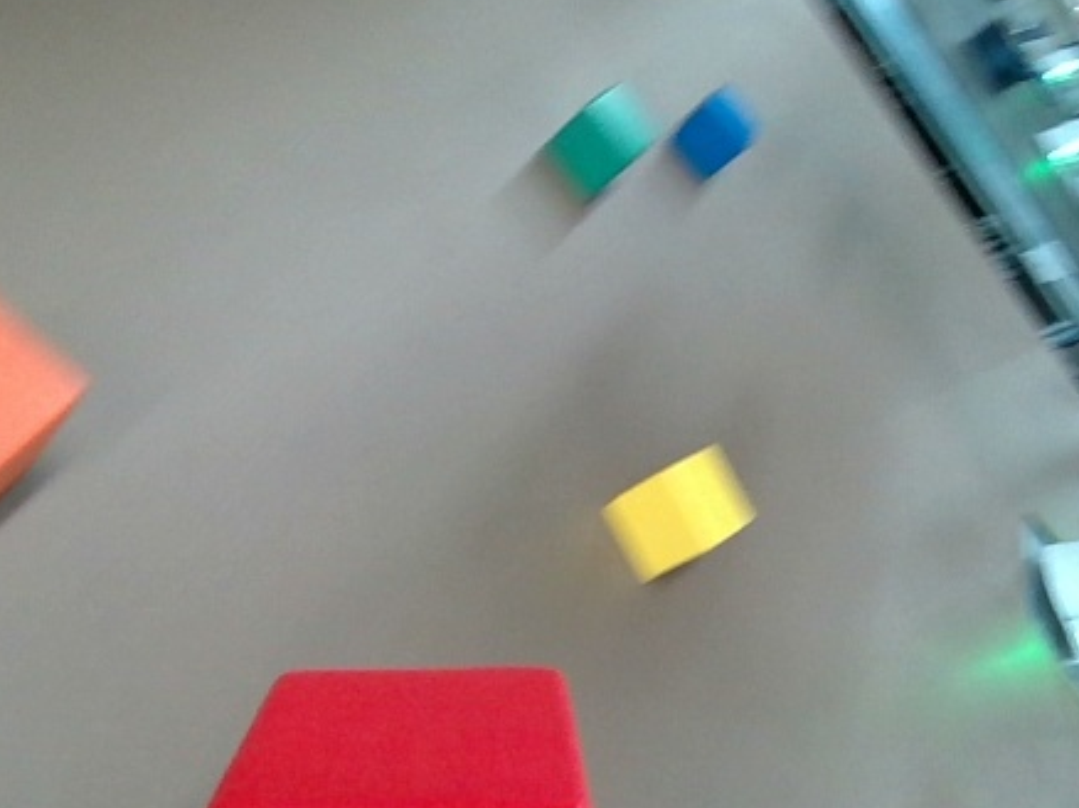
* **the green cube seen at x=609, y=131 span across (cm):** 5
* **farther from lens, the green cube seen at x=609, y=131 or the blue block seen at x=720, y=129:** blue block
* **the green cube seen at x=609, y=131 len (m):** 0.07
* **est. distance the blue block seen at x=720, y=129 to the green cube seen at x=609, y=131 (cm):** 21
